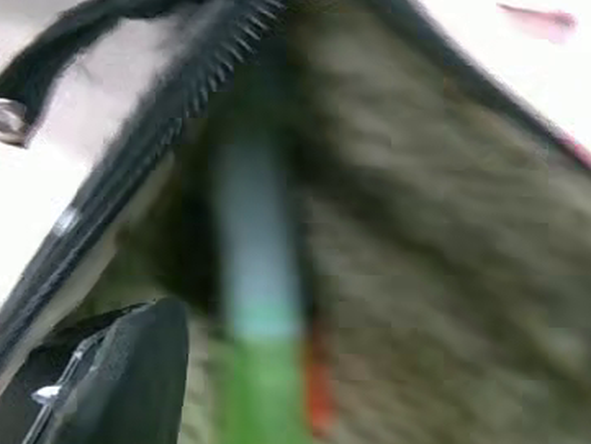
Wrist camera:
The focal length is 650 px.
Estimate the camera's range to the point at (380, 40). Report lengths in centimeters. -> About 9.5 centimeters.
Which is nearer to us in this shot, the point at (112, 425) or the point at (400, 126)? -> The point at (112, 425).
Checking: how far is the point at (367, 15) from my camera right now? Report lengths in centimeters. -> About 9.3 centimeters.
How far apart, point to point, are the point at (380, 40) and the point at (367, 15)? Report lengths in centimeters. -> About 0.4 centimeters.
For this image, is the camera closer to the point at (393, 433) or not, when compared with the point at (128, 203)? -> No.
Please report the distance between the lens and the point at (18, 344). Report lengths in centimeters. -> About 7.3 centimeters.
